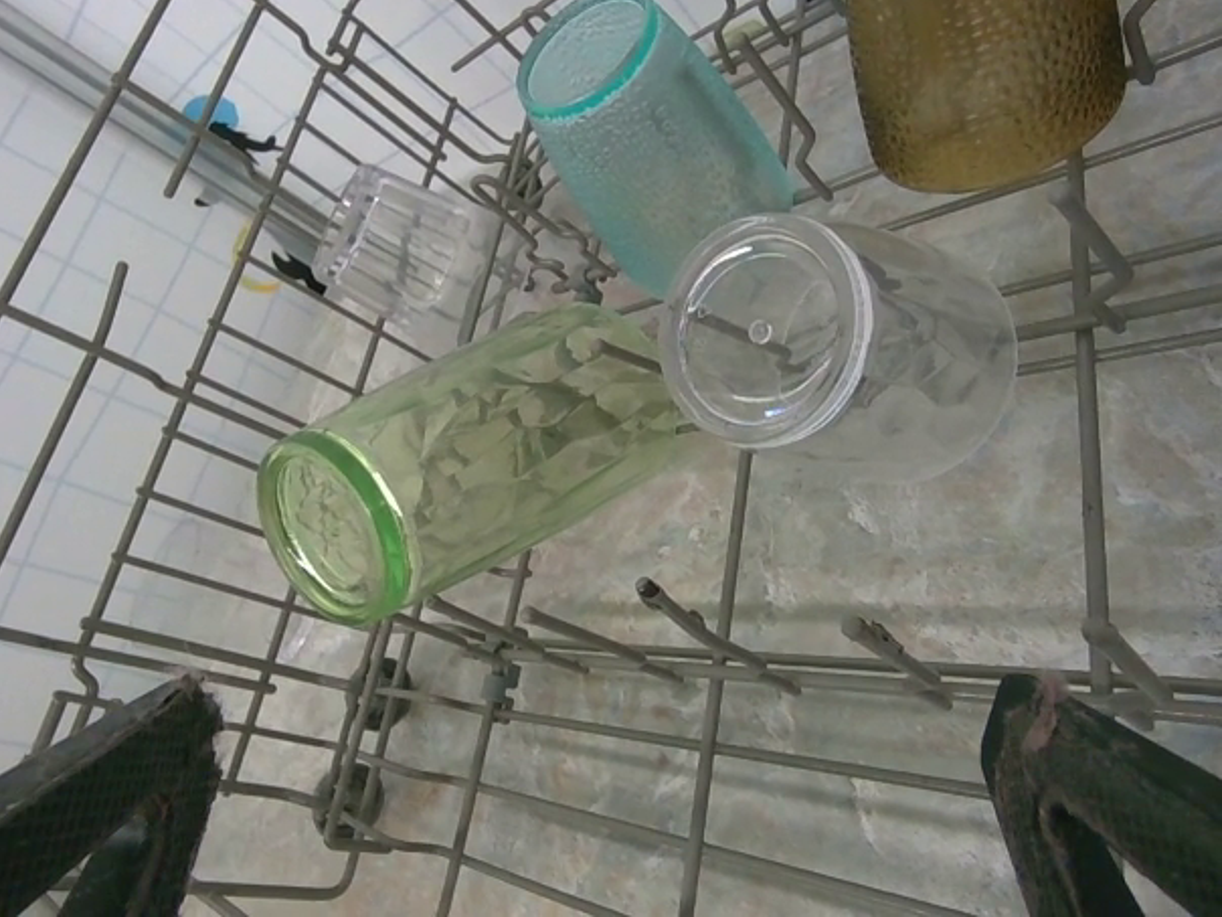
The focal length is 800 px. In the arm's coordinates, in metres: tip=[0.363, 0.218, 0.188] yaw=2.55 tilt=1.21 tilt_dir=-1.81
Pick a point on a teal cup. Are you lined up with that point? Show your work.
Teal cup: at (646, 138)
Going straight down, the gripper lands at: (1067, 861)
Gap right in the image ≈ -0.025 m
Gap up in the image ≈ 0.199 m
Image right, in the arm's axes = (cos(yaw), sin(yaw)) = (cos(2.55), sin(2.55)) = (-0.830, 0.558)
Image up, in the arm's axes = (-sin(yaw), cos(yaw)) = (-0.558, -0.830)
Move = gap right × image right + gap up × image up = -0.025 × (-0.830, 0.558) + 0.199 × (-0.558, -0.830) = (-0.090, -0.179) m
New position = tip + move = (0.363, 0.218) + (-0.090, -0.179) = (0.273, 0.039) m
Distance to move = √((-0.090)² + (-0.179)²) = 0.200 m
Lined up (within 0.02 m)? 0.200 ≥ 0.02, so no
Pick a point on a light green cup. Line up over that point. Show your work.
Light green cup: at (474, 462)
Going straight down, the gripper lands at: (1067, 861)
Gap right in the image ≈ -0.093 m
Gap up in the image ≈ 0.103 m
Image right, in the arm's axes = (cos(yaw), sin(yaw)) = (cos(2.55), sin(2.55)) = (-0.830, 0.558)
Image up, in the arm's axes = (-sin(yaw), cos(yaw)) = (-0.558, -0.830)
Move = gap right × image right + gap up × image up = -0.093 × (-0.830, 0.558) + 0.103 × (-0.558, -0.830) = (0.020, -0.137) m
New position = tip + move = (0.363, 0.218) + (0.020, -0.137) = (0.383, 0.081) m
Distance to move = √(0.020² + (-0.137)²) = 0.138 m
Lined up to begin with (within 0.02 m)? 0.138 ≥ 0.02, so no
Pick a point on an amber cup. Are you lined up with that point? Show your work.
Amber cup: at (980, 37)
Going straight down, the gripper lands at: (1067, 861)
Gap right in the image ≈ 0.068 m, after correcting for the viewing angle (in raw pixels, the point is left of the landing spot)
Gap up in the image ≈ 0.176 m
Image right, in the arm's axes = (cos(yaw), sin(yaw)) = (cos(2.55), sin(2.55)) = (-0.830, 0.558)
Image up, in the arm's axes = (-sin(yaw), cos(yaw)) = (-0.558, -0.830)
Move = gap right × image right + gap up × image up = 0.068 × (-0.830, 0.558) + 0.176 × (-0.558, -0.830) = (-0.155, -0.108) m
New position = tip + move = (0.363, 0.218) + (-0.155, -0.108) = (0.208, 0.110) m
Distance to move = √((-0.155)² + (-0.108)²) = 0.189 m
Lined up (within 0.02 m)? 0.189 ≥ 0.02, so no
